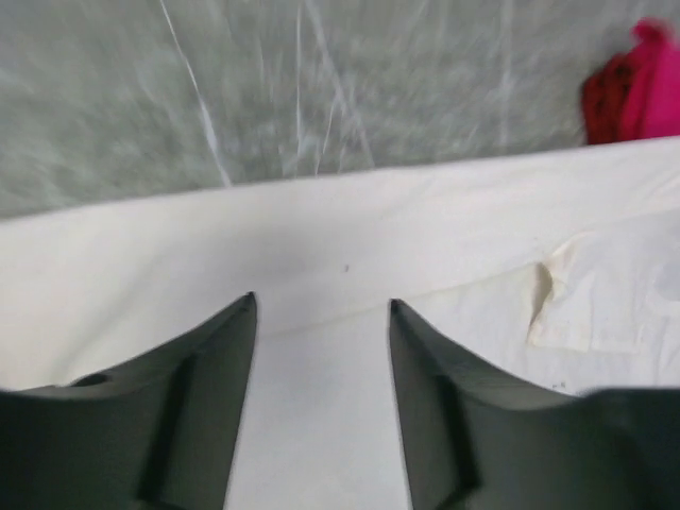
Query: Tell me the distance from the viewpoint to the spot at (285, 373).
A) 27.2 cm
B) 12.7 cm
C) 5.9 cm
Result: A) 27.2 cm
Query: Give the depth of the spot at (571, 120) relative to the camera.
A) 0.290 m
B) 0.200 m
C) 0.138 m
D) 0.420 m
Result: D) 0.420 m
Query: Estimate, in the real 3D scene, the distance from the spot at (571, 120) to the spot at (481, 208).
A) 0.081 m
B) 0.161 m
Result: B) 0.161 m
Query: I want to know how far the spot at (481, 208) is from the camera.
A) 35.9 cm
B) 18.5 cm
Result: A) 35.9 cm
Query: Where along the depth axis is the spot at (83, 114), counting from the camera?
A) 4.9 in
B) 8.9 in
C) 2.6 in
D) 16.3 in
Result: B) 8.9 in
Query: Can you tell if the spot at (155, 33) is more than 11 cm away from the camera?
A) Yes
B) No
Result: A) Yes
